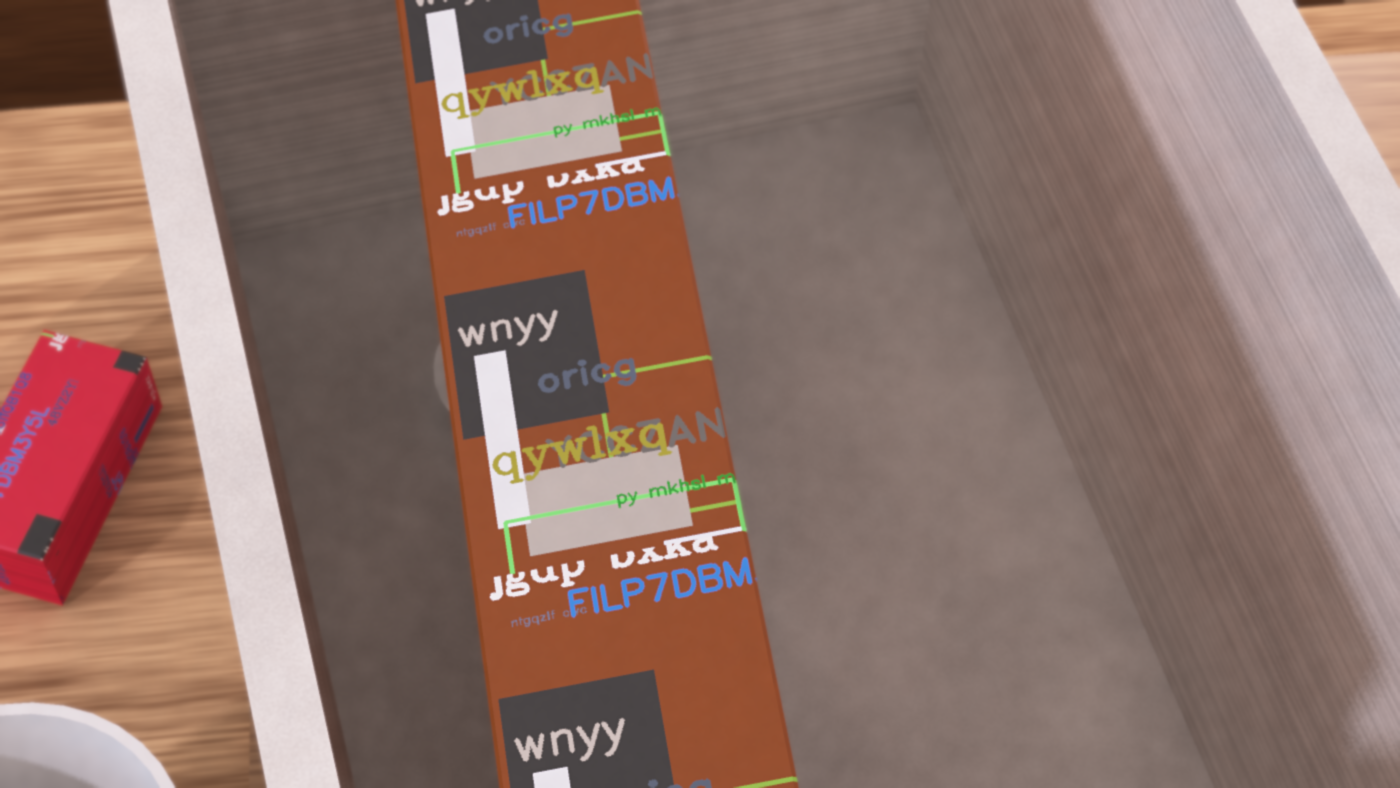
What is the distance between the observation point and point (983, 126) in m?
0.725

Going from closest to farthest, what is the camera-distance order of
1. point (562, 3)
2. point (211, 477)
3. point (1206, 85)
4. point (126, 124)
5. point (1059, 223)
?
point (211, 477), point (562, 3), point (1206, 85), point (1059, 223), point (126, 124)

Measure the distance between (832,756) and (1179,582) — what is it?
11.0 centimetres

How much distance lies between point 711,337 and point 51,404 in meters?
0.204

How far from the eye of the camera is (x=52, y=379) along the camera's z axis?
69.0 cm

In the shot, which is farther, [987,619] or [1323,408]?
[987,619]

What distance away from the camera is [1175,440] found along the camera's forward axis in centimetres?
62.5

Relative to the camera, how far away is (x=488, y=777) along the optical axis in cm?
65.3

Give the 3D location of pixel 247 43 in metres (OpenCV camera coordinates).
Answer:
(-0.133, -0.103, 0.676)

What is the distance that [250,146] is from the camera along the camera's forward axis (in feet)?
2.343

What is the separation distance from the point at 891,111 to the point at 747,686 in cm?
40.0

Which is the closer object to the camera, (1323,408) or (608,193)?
(608,193)

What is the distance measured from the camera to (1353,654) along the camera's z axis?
21.46 inches

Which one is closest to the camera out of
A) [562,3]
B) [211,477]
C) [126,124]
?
[211,477]

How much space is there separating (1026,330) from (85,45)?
26.39 inches

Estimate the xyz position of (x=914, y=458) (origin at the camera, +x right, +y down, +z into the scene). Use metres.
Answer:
(0.066, 0.020, 0.713)

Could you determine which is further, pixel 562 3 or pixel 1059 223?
pixel 1059 223

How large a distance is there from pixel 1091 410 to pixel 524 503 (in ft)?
0.934

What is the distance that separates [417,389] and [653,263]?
0.872ft

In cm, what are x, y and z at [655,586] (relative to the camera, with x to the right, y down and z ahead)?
(-0.8, 3.6, 43.4)

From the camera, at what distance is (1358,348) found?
0.507 metres

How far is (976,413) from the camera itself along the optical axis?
0.723 m

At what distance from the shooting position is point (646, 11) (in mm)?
714
